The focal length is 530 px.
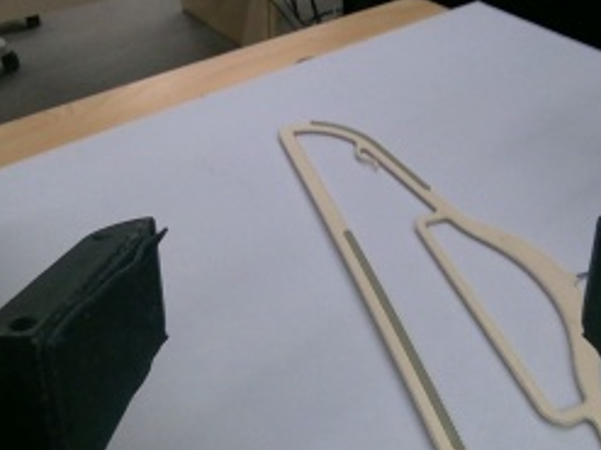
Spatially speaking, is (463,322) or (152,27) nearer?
(463,322)

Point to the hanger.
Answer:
(368,288)

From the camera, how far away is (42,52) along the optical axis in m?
1.847

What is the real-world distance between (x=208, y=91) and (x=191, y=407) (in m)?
0.343

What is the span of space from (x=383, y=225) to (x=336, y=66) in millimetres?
226

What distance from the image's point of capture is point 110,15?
2071 millimetres

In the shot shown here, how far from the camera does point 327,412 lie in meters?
0.260

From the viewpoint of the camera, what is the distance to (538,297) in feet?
1.021

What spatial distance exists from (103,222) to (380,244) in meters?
0.184

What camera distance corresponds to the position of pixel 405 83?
1.632 feet

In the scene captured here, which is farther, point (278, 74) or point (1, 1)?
point (1, 1)

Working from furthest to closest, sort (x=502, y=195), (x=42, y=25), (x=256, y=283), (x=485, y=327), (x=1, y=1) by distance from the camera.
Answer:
(x=42, y=25) > (x=1, y=1) > (x=502, y=195) > (x=256, y=283) > (x=485, y=327)

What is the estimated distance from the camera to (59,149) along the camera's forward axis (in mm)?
415

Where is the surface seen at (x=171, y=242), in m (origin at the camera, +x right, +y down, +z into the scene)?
(-0.083, 0.011, 0.345)

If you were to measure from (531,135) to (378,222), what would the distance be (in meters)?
0.180

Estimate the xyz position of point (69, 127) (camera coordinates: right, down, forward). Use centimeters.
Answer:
(-20.4, -8.6, 47.2)

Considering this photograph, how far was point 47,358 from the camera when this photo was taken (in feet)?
0.210

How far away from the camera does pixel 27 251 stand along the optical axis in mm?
337
